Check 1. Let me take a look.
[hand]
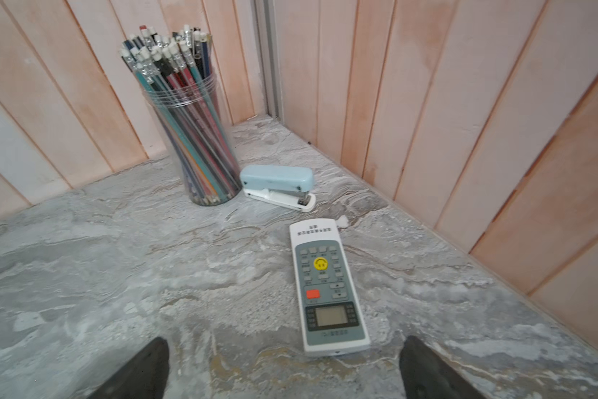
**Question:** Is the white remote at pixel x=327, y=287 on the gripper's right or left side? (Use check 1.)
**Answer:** Right.

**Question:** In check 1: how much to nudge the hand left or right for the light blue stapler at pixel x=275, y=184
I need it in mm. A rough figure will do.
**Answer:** 7 mm to the left.

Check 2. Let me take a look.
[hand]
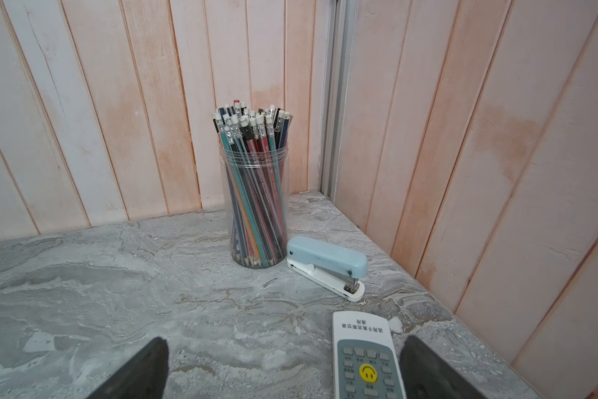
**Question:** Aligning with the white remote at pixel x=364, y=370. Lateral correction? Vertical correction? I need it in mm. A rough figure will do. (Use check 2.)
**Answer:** 69 mm to the right; 114 mm down.

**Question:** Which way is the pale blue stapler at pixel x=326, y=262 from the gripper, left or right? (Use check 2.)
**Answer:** Right.

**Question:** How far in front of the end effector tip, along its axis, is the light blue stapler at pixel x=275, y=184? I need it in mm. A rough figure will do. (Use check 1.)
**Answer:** 226 mm.

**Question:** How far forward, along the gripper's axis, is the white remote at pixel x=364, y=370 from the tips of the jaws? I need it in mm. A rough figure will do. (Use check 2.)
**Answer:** 62 mm.

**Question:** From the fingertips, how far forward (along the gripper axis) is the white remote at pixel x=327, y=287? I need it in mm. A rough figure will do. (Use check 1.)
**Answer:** 113 mm.

